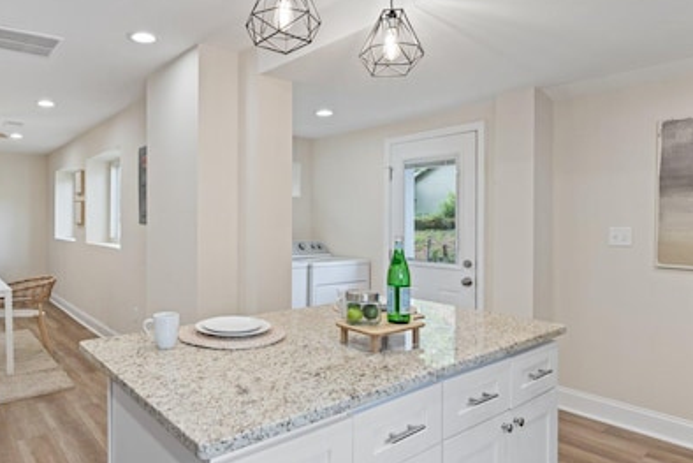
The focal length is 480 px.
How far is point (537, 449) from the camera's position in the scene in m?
1.98

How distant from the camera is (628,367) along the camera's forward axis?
345cm

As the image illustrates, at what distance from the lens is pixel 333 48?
2.48 meters

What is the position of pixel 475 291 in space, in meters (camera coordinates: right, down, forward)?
(0.96, 0.46, 3.99)

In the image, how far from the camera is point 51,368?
3.73 m

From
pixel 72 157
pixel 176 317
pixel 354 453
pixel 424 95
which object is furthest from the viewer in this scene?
pixel 72 157

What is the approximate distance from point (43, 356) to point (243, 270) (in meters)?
2.55

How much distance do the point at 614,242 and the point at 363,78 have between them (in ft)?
6.35

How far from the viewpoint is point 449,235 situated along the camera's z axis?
4182 mm

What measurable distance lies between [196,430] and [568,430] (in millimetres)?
3012

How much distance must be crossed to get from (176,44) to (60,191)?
4.83 m

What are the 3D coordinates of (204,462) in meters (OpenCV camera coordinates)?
(-0.30, 0.48, 0.98)

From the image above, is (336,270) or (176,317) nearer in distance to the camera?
(176,317)

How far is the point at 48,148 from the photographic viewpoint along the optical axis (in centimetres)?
641

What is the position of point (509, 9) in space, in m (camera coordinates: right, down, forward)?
(0.65, -0.93, 2.15)

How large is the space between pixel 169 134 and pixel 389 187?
2219 millimetres

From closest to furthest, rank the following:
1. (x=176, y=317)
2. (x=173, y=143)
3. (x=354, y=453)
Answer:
(x=354, y=453), (x=176, y=317), (x=173, y=143)

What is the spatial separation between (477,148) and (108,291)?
372cm

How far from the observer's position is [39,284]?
12.6 feet

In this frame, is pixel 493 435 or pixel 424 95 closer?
pixel 493 435

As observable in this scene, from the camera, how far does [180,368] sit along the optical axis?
1.34 meters

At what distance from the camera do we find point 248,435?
3.24 feet

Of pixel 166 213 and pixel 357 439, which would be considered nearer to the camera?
pixel 357 439
